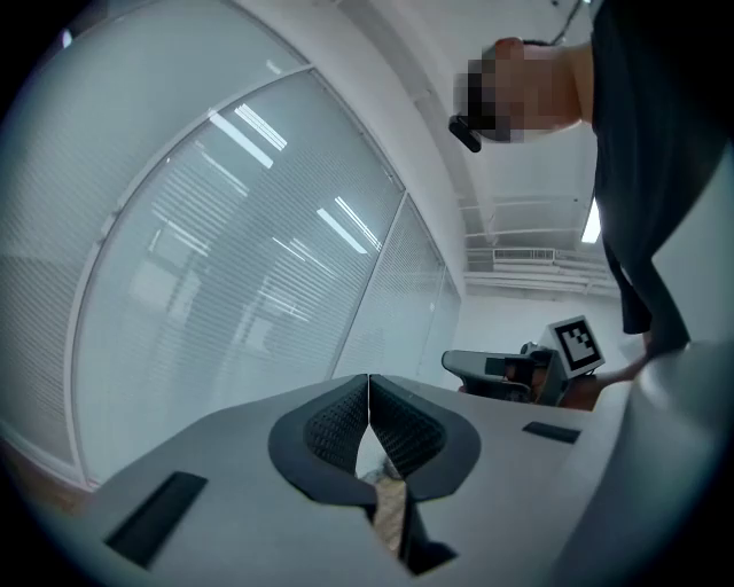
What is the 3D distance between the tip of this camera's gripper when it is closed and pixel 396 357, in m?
1.297

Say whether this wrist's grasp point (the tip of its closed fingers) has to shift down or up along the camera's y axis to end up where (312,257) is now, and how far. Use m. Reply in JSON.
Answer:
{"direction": "up", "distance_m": 0.208}

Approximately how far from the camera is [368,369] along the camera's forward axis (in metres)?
1.080

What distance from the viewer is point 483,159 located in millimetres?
1486

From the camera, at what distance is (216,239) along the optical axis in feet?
1.516

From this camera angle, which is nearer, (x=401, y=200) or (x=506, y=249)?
(x=401, y=200)

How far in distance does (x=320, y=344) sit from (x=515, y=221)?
2930 mm

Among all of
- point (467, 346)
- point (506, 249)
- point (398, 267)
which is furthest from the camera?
point (467, 346)

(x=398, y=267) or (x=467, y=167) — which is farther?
(x=467, y=167)

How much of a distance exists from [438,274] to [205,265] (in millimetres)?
1877

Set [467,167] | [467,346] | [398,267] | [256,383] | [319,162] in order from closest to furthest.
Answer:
1. [256,383]
2. [319,162]
3. [398,267]
4. [467,167]
5. [467,346]

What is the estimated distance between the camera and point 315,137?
65.7cm

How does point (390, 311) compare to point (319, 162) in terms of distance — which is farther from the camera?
point (390, 311)

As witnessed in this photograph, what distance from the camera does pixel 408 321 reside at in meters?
1.395

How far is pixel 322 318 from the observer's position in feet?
2.680

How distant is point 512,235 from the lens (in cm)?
221.1

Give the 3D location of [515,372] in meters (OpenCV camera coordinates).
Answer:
(0.156, 0.084, 0.139)

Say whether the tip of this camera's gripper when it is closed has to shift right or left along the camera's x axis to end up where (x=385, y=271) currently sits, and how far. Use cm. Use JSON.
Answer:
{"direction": "right", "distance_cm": 11.7}

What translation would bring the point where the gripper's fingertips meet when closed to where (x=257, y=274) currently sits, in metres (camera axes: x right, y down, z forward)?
(-0.418, -0.118, 0.474)

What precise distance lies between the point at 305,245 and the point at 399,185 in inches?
35.88

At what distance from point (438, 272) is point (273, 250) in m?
1.646

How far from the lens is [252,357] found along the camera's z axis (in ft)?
1.929

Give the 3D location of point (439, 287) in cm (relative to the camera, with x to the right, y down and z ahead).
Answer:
(81.0, -5.2, 183.9)

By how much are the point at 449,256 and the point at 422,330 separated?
1.022 metres

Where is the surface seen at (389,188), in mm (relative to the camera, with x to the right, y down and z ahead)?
(156, -719, 1093)

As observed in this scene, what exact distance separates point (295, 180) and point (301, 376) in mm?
891

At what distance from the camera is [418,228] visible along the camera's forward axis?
1.408 meters
